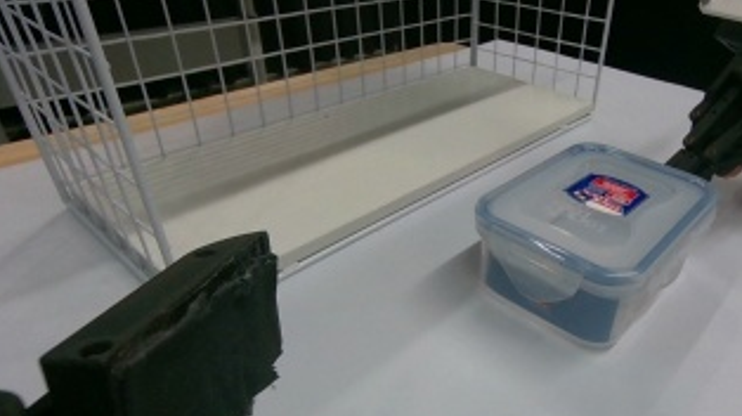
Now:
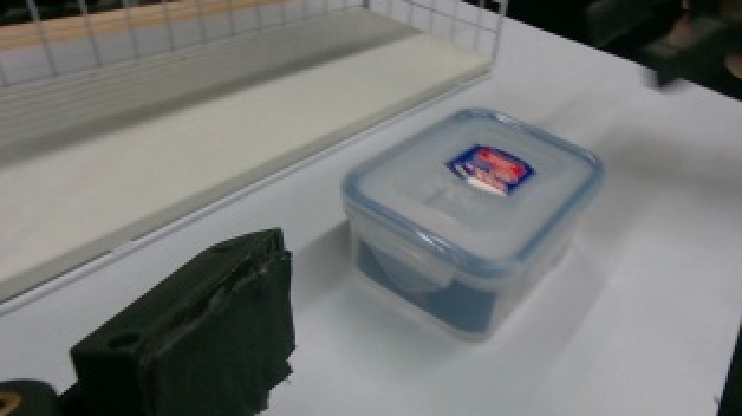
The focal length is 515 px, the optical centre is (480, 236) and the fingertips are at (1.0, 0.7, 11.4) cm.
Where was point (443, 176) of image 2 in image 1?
[563, 200]
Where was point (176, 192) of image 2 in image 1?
[333, 221]
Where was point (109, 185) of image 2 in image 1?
[280, 217]
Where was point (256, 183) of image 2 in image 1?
[396, 213]
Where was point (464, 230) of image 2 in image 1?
[587, 245]
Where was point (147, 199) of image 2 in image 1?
[311, 227]
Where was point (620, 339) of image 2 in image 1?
[740, 354]
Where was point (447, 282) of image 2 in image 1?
[573, 291]
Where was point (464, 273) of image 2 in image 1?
[589, 281]
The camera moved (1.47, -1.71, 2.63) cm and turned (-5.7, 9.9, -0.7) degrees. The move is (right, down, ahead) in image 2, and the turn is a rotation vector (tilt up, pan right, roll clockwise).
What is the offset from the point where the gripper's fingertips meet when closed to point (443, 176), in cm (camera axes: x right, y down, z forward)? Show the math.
Match in image 1: (563, 200)
Lens distortion: small
Without the rotation = (563, 200) rotated by (5.7, -9.9, 0.7) degrees = (474, 149)
Parallax in x = 474 - 443 = 31 px
Pixels from centre = 474 - 480 = -6 px
Depth = (focal length × move right - pixels from centre × move ahead) / parallax = (515 × 1.47 - (-6) × 2.63) / 31 = (757.05 - (-15.78)) / 31 = 772.83 / 31 = 24.9 cm
Right of the camera = (x - centre x) × depth / focal length = (443 - 480) × 24.9 / 515 = -1.8 cm
Down from the camera = (y - centre y) × depth / focal length = (176 - 236) × 24.9 / 515 = -2.9 cm
From the fingertips = (right, down, depth) - fingertips = (-1.8, -2.9, 24.9) - (1.0, 0.7, 11.4) = (-2.8, -3.6, 13.5) cm
Between the fingers? no
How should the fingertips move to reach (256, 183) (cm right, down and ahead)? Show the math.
Match in image 1: (396, 213)
Lens distortion: small
Without the rotation = (396, 213) rotated by (5.7, -9.9, 0.7) degrees = (300, 157)
Parallax in x = 300 - 256 = 44 px
Pixels from centre = 300 - 480 = -180 px
Depth = (focal length × move right - pixels from centre × move ahead) / parallax = (515 × 1.47 - (-180) × 2.63) / 44 = (757.05 - (-473.4)) / 44 = 1230.45 / 44 = 28.0 cm
Right of the camera = (x - centre x) × depth / focal length = (256 - 480) × 28.0 / 515 = -12.2 cm
Down from the camera = (y - centre y) × depth / focal length = (183 - 236) × 28.0 / 515 = -2.9 cm
From the fingertips = (right, down, depth) - fingertips = (-12.2, -2.9, 28.0) - (1.0, 0.7, 11.4) = (-13.2, -3.6, 16.6) cm
Between the fingers? no
